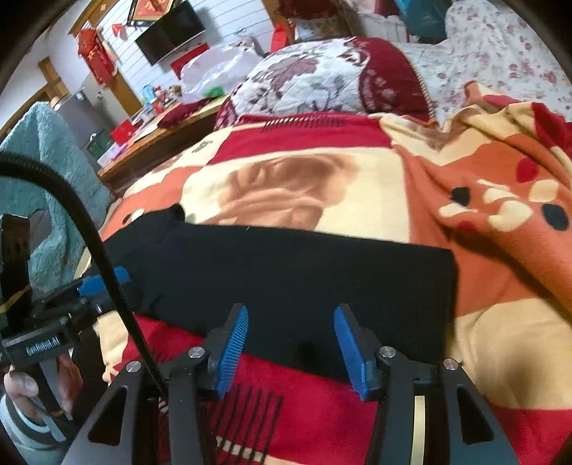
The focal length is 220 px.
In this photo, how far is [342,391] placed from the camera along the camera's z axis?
14.3 cm

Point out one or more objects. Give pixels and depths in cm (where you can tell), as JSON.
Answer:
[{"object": "teal fleece", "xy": [73, 168]}, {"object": "pants", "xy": [286, 272], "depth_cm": 19.2}]

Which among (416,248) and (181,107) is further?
(181,107)

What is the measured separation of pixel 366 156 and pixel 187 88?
86.7cm

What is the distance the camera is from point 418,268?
15.5 centimetres

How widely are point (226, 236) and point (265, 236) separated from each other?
4.6 centimetres

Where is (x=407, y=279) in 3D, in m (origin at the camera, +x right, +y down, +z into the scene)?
(0.094, 0.020, 0.155)

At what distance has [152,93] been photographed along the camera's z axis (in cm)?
153.0

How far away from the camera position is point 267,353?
0.164 m

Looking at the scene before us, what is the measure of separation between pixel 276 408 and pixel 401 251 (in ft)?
0.537

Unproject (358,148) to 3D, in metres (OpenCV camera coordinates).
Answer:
(0.101, -0.148, 0.276)

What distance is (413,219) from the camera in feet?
0.664

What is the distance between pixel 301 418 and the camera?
5.37 inches

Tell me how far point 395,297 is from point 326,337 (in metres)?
0.060

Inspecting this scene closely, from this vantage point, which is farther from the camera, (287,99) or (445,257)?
(287,99)

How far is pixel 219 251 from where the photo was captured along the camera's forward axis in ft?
0.738

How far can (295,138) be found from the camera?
332 millimetres

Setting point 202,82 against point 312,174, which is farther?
point 202,82
